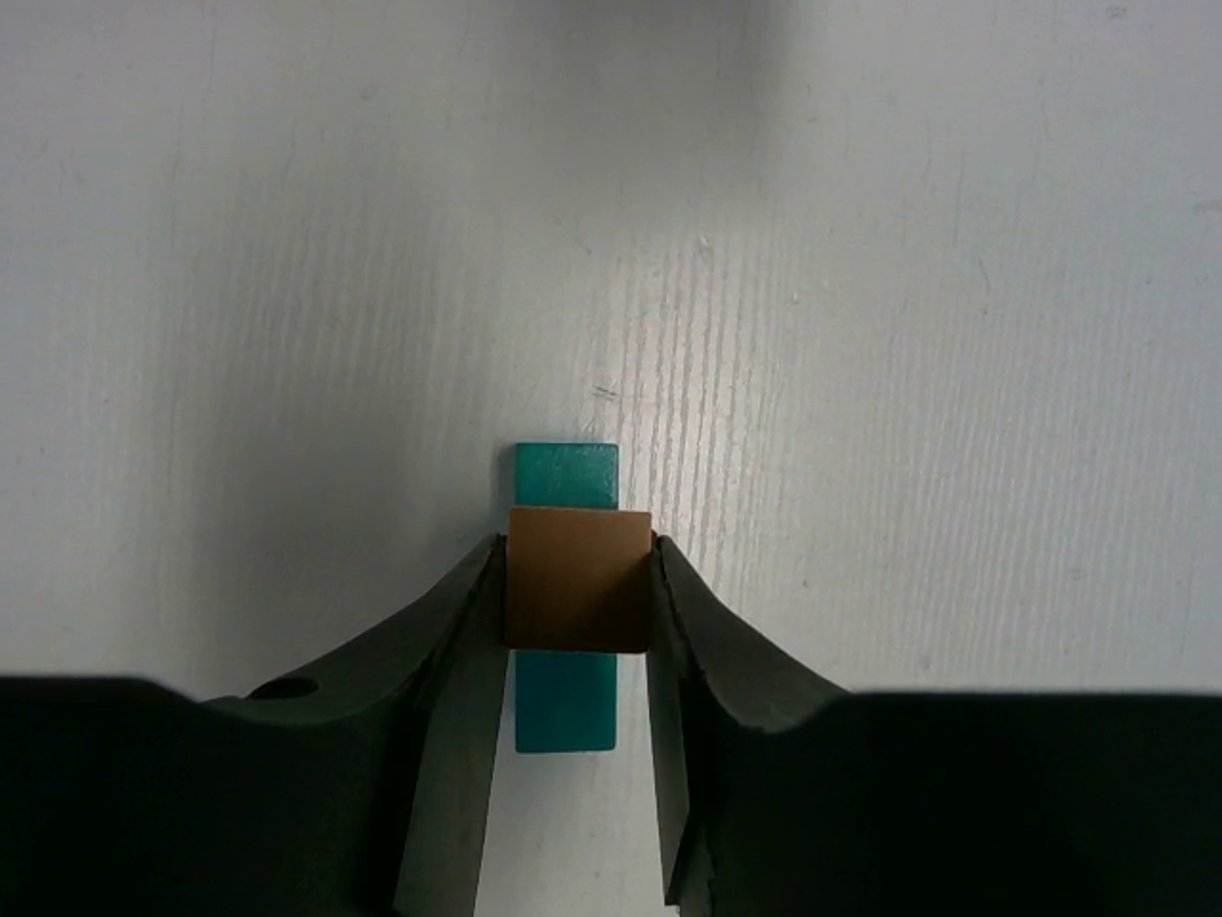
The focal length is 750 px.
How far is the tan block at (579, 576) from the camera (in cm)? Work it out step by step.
True span: about 2.5 cm
Edges: (576, 651), (582, 510)
Apparent span = sqrt((582 - 576)^2 + (651 - 510)^2) = 141 px
Depth = focal length * true span / apparent span = 750 * 2.5 / 141 = 13.3 cm
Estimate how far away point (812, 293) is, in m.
0.209
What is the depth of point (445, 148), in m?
0.195
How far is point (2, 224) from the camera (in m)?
0.182
